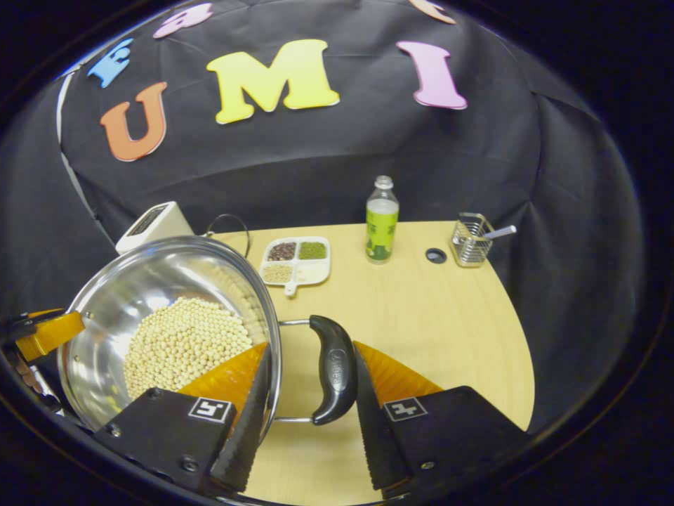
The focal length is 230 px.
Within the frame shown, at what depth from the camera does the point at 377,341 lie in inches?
14.41

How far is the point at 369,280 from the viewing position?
48.2 cm

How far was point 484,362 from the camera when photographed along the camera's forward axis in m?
0.30

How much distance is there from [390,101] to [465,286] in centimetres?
57.4

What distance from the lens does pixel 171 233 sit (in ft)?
1.59

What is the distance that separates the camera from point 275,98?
0.47 m

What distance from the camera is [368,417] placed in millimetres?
69

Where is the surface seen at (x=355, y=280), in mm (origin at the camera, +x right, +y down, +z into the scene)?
(41, 67, 485)

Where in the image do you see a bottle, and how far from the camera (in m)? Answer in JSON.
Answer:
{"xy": [382, 221], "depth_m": 0.429}

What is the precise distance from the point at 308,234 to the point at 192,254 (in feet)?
1.39

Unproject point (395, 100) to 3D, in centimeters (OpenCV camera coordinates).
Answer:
(18.5, -48.4, 48.5)

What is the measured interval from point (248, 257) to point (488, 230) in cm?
60.0

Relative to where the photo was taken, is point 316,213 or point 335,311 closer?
point 335,311

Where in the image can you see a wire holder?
(470,240)

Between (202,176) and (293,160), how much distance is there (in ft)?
1.00

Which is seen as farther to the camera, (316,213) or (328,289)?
(316,213)

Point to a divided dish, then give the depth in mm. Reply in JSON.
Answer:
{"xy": [296, 261], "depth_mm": 515}

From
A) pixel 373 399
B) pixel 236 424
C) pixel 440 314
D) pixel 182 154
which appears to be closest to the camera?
pixel 236 424

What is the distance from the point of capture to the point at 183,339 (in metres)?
0.18

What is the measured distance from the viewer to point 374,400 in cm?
7.8
